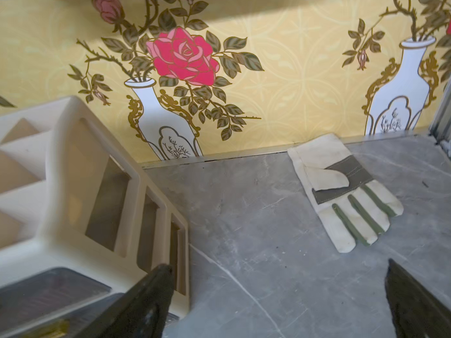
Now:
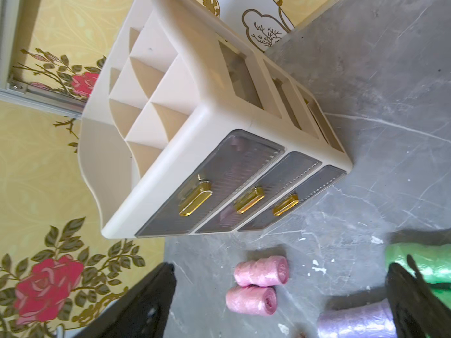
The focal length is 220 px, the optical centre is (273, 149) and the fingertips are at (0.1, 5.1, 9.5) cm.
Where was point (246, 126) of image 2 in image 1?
[74, 266]
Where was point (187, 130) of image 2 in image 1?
[2, 257]
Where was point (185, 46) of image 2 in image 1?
[56, 178]
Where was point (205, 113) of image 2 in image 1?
[33, 248]
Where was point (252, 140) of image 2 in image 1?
[74, 279]
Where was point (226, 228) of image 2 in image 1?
out of view
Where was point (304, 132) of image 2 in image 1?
[145, 271]
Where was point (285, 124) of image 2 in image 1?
[125, 264]
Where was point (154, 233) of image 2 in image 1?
out of view
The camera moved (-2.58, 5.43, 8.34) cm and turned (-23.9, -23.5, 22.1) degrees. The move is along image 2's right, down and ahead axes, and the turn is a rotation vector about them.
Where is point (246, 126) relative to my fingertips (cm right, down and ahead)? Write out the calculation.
In image 1: (74, 266)
Lens distortion: small, but non-square pixels can throw off triangulation
Estimated depth ≈ 17.6 cm
Right of the camera = (x - centre x) × depth / focal length = (246 - 273) × 17.6 / 220 = -2.2 cm
Down from the camera = (y - centre y) × depth / focal length = (126 - 149) × 17.6 / 220 = -1.8 cm
From the fingertips = (right, down, depth) - fingertips = (-2.2, -1.8, 17.6) - (0.1, 5.1, 9.5) = (-2.3, -6.9, 8.1) cm
Between the fingers? no
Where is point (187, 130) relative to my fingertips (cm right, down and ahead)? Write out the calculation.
In image 1: (2, 257)
Lens distortion: small, but non-square pixels can throw off triangulation
Estimated depth ≈ 16.2 cm
Right of the camera = (x - centre x) × depth / focal length = (187 - 273) × 16.2 / 220 = -6.3 cm
Down from the camera = (y - centre y) × depth / focal length = (130 - 149) × 16.2 / 220 = -1.4 cm
From the fingertips = (right, down, depth) - fingertips = (-6.3, -1.4, 16.2) - (0.1, 5.1, 9.5) = (-6.4, -6.5, 6.7) cm
Between the fingers? no
